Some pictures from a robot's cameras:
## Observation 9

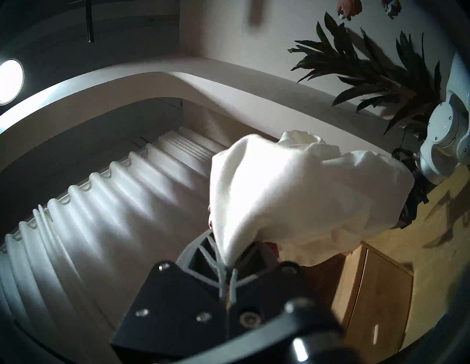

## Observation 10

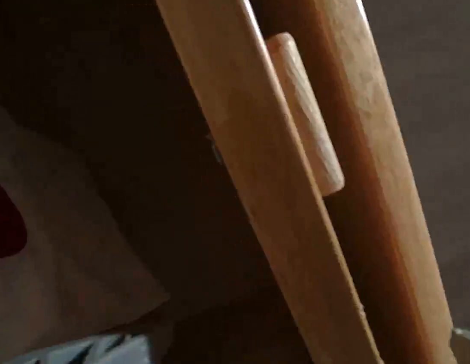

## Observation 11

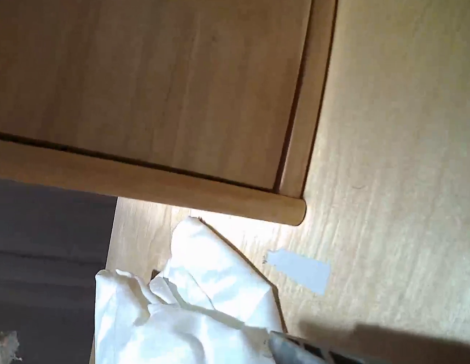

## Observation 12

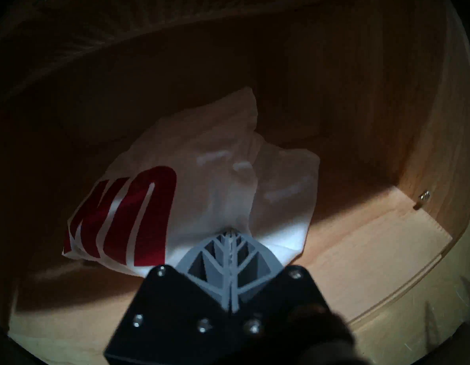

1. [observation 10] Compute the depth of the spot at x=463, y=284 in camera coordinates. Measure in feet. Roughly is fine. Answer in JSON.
{"answer_ft": 3}
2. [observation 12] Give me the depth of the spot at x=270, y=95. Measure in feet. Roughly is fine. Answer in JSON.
{"answer_ft": 1}
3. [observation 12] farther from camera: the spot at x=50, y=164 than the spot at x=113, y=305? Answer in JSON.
{"answer": true}
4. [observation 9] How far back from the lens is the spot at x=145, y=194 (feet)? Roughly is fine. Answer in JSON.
{"answer_ft": 5}
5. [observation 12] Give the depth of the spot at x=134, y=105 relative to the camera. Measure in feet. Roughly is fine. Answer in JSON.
{"answer_ft": 1}
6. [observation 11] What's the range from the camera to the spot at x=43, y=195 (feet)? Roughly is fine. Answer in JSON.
{"answer_ft": 3}
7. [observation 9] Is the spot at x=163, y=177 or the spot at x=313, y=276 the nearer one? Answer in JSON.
{"answer": "spot at x=313, y=276"}
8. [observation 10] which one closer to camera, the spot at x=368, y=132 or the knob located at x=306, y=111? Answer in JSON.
{"answer": "knob located at x=306, y=111"}
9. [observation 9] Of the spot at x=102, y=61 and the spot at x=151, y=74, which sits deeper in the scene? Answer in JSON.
{"answer": "spot at x=102, y=61"}
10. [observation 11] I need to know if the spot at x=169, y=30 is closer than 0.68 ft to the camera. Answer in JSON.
{"answer": true}
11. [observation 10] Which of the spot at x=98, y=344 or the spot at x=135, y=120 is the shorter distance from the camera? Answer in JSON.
{"answer": "spot at x=98, y=344"}
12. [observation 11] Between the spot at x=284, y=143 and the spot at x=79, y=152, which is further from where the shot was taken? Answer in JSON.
{"answer": "spot at x=284, y=143"}
